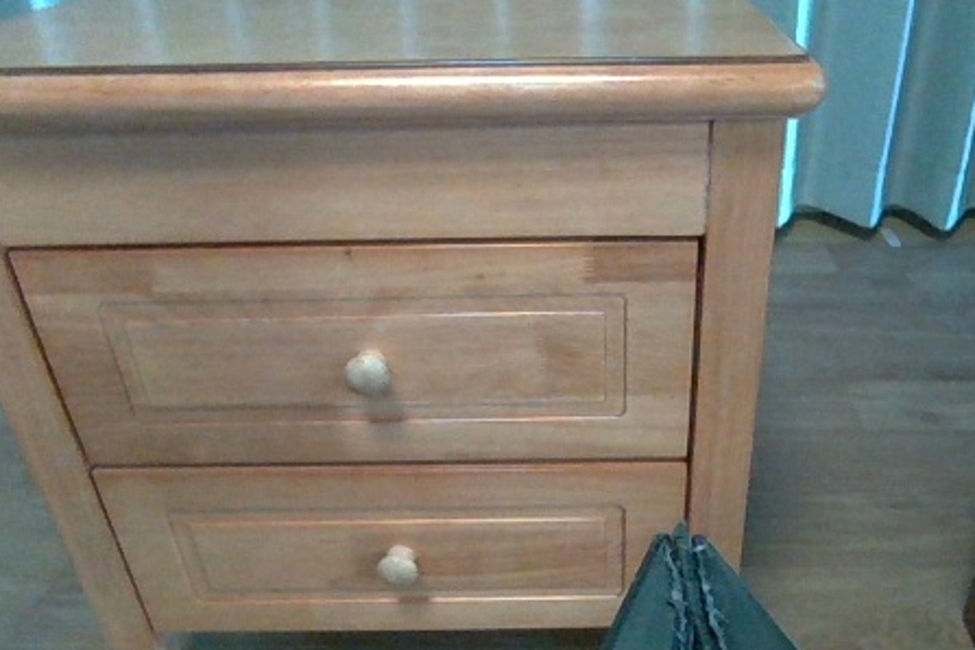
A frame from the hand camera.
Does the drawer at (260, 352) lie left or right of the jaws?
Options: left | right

left

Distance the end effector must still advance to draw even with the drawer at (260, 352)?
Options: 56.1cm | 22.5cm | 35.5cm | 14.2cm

35.5cm

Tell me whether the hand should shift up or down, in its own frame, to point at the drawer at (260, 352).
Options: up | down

down

